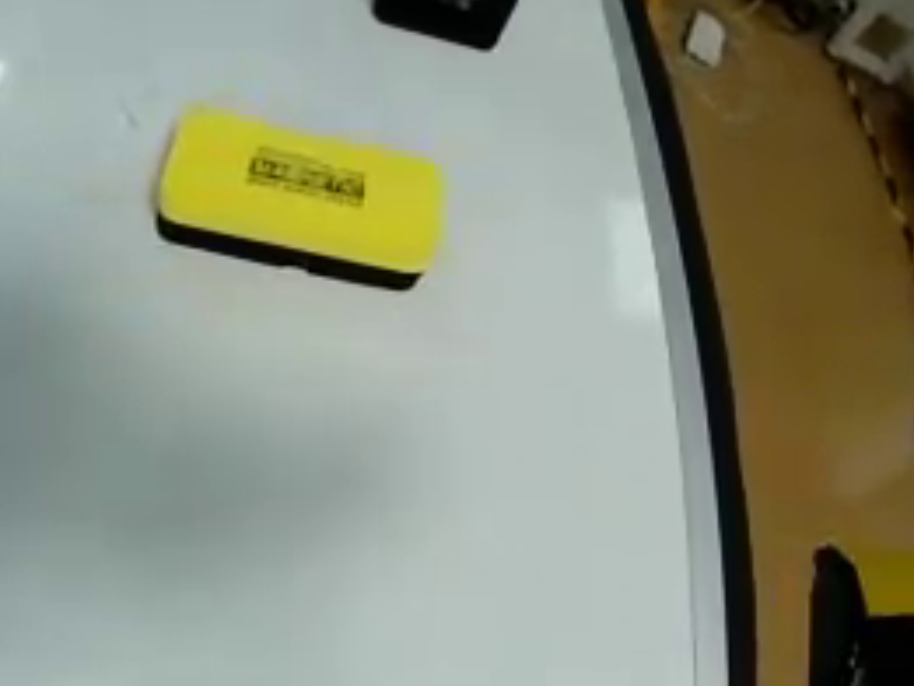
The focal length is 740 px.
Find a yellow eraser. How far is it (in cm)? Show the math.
Pixel: (250, 187)
Edge pixels: (167, 169), (440, 230)
Apparent span = √((440 - 167)² + (230 - 169)²) = 280 px
Physical span ≈ 10.9 cm
Distance = focal length × physical span / apparent span = 740 × 10.9 / 280 = 28.8 cm
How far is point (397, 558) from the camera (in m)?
0.239
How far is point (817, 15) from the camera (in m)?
2.358
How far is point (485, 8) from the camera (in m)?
0.379
